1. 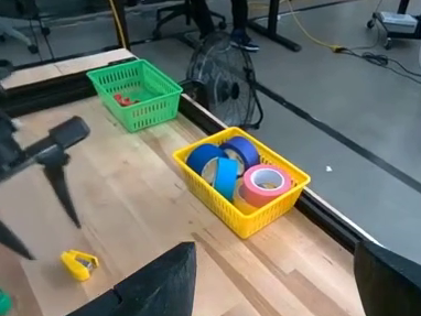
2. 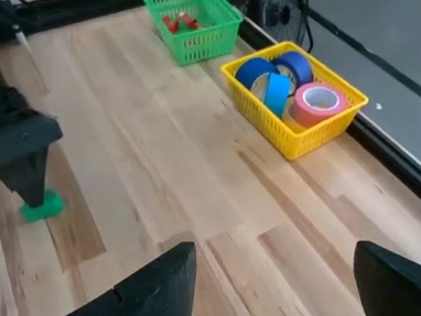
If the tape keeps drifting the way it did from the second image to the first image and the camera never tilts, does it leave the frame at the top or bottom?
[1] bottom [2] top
1

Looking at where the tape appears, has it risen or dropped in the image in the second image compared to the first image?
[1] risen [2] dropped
1

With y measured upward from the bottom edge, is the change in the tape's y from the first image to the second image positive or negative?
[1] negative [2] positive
2

